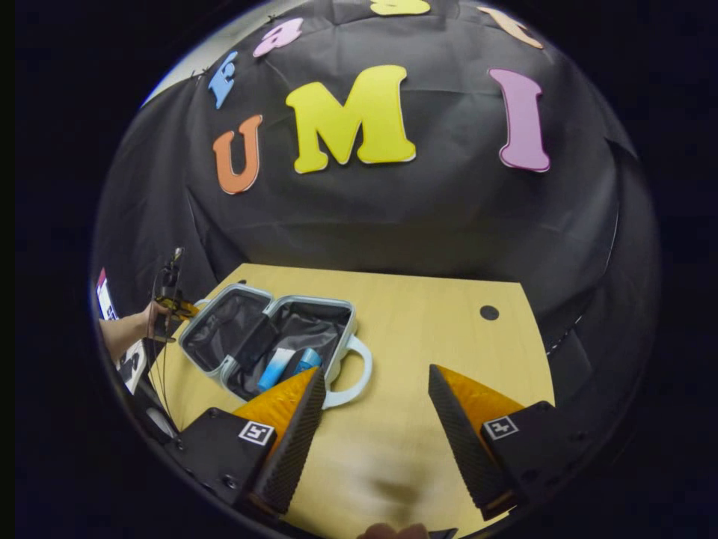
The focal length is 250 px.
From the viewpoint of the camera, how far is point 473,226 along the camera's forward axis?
64.3cm

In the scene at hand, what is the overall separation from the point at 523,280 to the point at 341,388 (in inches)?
26.16

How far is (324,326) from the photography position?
54.1cm

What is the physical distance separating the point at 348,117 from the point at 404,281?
57.0 centimetres

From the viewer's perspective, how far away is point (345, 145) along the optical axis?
2.024ft

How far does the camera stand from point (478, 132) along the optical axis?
1.602 feet

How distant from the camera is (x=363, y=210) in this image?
28.04 inches

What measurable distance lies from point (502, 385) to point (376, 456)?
0.923 ft

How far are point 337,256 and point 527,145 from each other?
27.90 inches

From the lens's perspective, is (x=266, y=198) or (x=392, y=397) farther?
(x=266, y=198)

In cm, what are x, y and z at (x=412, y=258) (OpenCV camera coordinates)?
(16.7, -4.1, 75.7)

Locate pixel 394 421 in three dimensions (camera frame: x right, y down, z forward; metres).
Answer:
(0.060, 0.300, 0.349)

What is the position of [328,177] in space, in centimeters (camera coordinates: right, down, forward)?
(-9.1, -31.3, 68.2)

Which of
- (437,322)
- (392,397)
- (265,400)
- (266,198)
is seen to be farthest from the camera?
(266,198)

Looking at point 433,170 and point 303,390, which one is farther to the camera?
point 433,170

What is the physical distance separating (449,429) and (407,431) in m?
0.326

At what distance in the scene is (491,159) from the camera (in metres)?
0.522

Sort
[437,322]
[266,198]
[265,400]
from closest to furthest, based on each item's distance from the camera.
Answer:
[265,400]
[437,322]
[266,198]

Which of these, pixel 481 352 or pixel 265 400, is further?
pixel 481 352

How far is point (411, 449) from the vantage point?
294 millimetres

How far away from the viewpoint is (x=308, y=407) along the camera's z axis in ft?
0.333

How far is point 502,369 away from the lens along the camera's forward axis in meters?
0.400

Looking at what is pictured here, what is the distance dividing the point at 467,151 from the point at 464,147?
1.4 cm
